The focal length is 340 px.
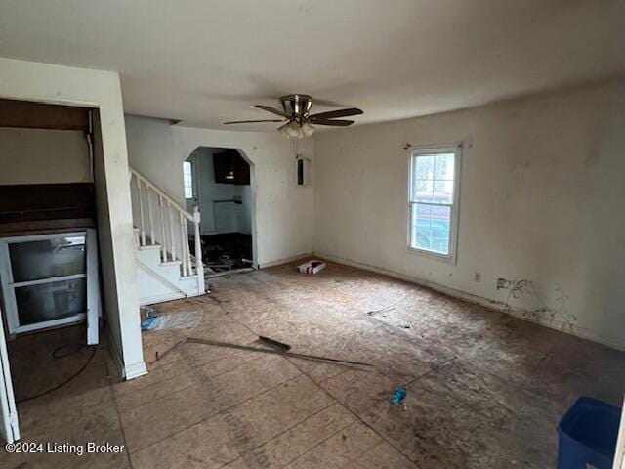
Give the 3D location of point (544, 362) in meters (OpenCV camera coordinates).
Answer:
(2.06, 1.14, 2.99)

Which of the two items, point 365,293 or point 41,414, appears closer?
point 41,414

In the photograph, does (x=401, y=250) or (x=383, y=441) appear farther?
(x=401, y=250)

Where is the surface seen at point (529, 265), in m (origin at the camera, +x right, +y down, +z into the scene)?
(2.44, 0.35, 3.78)

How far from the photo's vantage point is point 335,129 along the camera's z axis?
585 cm

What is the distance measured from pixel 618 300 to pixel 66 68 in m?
5.00

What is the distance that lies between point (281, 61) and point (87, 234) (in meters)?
2.94

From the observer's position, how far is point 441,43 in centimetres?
202

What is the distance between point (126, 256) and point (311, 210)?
14.5 ft

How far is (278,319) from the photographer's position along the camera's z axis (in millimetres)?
3928

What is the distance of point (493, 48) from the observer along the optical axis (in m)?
2.13

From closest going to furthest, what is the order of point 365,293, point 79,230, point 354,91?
point 354,91, point 79,230, point 365,293

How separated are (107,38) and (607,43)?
9.85 feet

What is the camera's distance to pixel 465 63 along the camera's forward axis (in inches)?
94.4

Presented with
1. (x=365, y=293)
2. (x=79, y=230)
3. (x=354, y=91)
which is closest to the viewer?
(x=354, y=91)

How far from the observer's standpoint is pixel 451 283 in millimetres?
4629

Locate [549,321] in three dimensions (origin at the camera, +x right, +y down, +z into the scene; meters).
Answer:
(2.59, 0.95, 3.68)

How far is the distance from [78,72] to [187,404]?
8.26ft

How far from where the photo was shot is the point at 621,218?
310cm

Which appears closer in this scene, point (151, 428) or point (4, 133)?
point (151, 428)

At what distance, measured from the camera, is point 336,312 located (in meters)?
4.14

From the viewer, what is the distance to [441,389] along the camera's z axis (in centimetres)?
263

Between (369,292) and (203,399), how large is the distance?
9.26 feet
